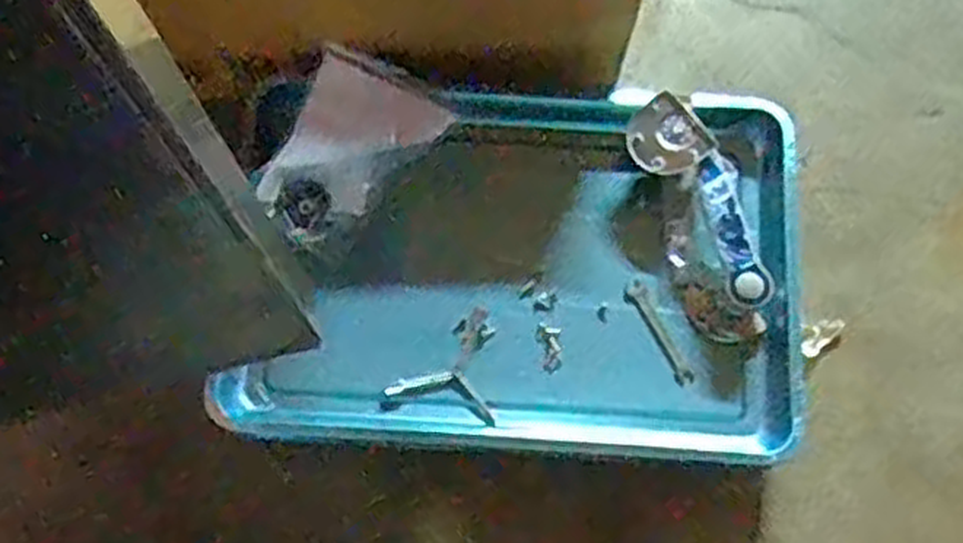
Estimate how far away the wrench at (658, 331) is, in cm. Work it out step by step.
Edges: (629, 282), (692, 383)
Actual size parallel to the image plane ≈ 12.3 cm
Size in pixels = √((692 - 629)² + (383 - 282)²) = 119 px
Focal length ≈ 950 px
Distance from the camera = focal length × actual size / size in pixels = 950 × 12.3 / 119 = 98.2 cm
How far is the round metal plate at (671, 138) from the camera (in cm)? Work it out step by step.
Edges: (644, 106), (694, 167)
Actual size parallel to the image plane ≈ 8.3 cm
Size in pixels = √((694 - 644)² + (167 - 106)²) = 79 px
Distance from the camera = focal length × actual size / size in pixels = 950 × 8.3 / 79 = 99.8 cm
